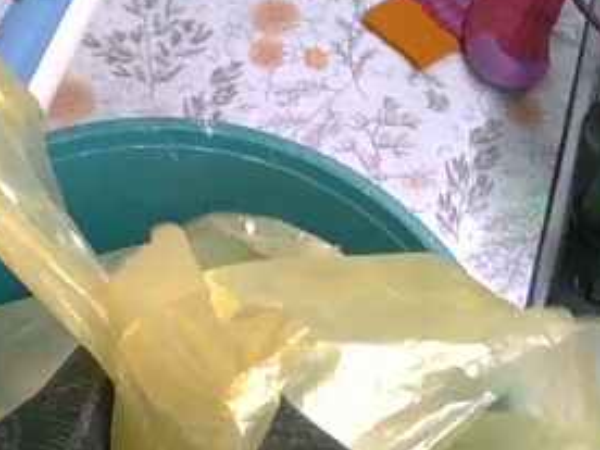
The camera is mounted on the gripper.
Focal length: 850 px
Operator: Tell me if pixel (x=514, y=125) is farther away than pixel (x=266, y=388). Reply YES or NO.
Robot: YES.
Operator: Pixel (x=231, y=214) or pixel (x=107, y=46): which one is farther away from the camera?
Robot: Pixel (x=107, y=46).
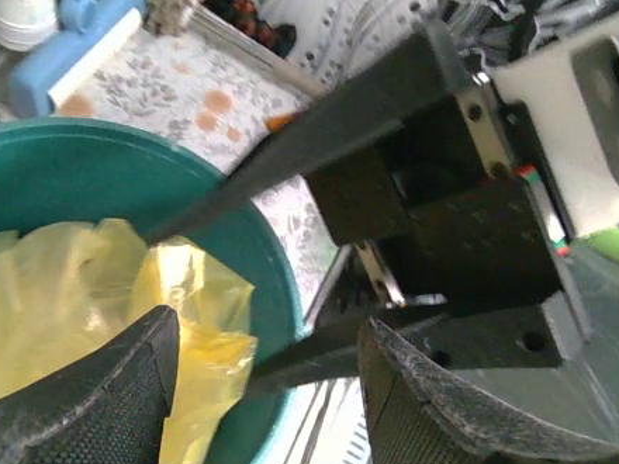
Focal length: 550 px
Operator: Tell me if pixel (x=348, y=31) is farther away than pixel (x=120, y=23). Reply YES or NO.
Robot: YES.
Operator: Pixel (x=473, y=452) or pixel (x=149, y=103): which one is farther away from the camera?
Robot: Pixel (x=149, y=103).
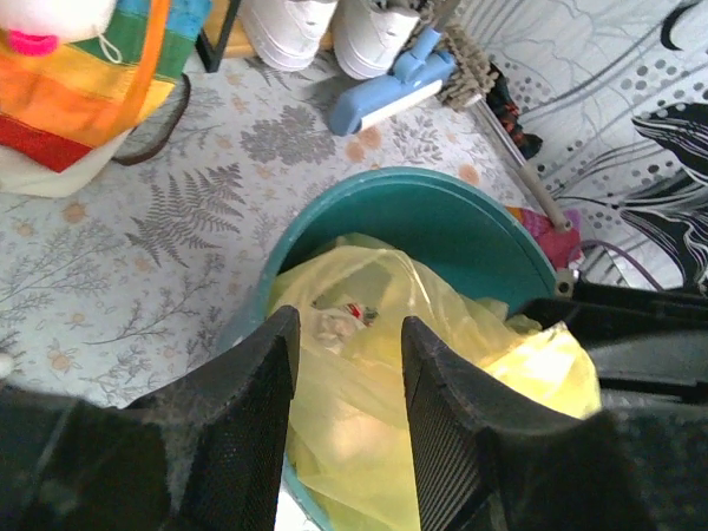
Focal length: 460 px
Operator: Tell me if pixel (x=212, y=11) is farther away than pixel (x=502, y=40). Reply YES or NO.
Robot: NO.
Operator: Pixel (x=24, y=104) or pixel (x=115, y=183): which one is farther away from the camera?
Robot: Pixel (x=115, y=183).
